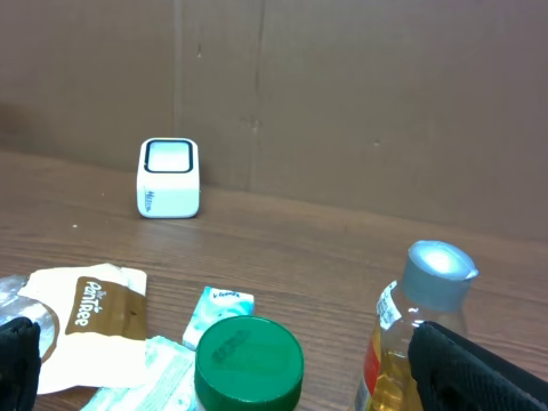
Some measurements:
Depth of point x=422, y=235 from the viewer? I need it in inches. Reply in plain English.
Looks like 22.2 inches.
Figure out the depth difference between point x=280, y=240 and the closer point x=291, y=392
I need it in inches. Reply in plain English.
12.0 inches more distance.
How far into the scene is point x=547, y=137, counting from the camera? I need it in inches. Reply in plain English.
Point x=547, y=137 sits about 20.8 inches away.
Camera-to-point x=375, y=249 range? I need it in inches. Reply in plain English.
That's 20.2 inches.
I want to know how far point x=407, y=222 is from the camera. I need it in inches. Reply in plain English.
Roughly 23.7 inches from the viewpoint.
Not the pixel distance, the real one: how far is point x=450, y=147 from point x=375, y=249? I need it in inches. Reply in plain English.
About 7.5 inches, straight-line.
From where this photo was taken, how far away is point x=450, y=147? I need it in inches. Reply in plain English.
Estimated at 22.0 inches.
